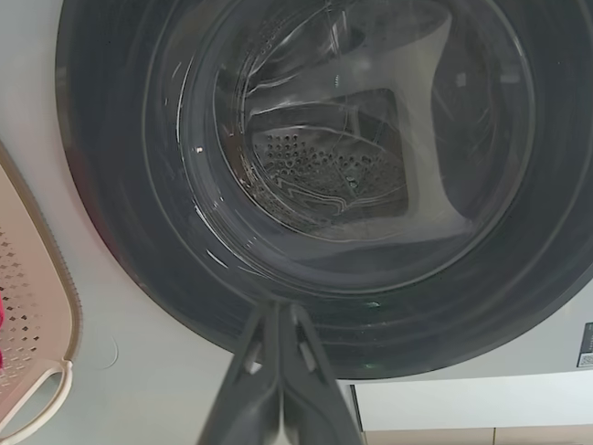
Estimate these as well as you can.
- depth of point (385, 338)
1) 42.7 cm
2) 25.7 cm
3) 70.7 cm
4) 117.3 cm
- 1)
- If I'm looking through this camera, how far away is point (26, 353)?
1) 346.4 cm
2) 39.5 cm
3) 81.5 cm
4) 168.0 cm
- 2)
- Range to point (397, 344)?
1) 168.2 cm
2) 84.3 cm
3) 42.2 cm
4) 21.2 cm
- 3)
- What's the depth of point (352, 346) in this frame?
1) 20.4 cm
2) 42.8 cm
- 2)
